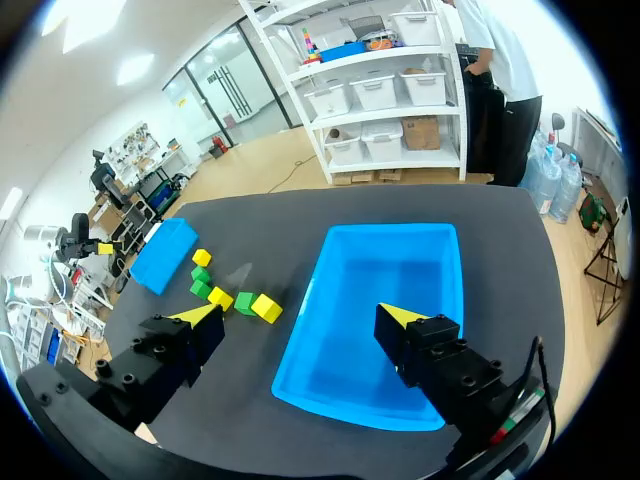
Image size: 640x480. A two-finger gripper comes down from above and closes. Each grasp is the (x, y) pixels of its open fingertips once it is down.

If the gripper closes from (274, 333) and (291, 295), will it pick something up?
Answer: No

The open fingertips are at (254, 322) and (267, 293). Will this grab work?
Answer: Yes

